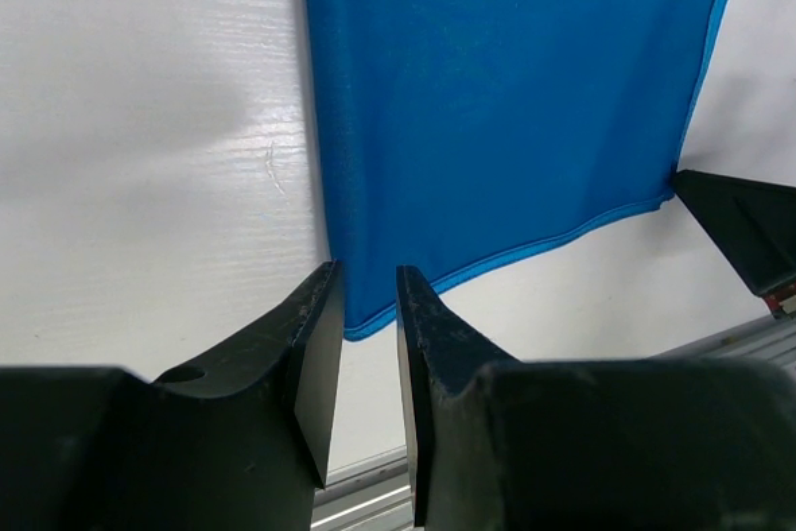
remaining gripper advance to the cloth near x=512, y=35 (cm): 12
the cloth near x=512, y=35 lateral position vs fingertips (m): right by 0.06
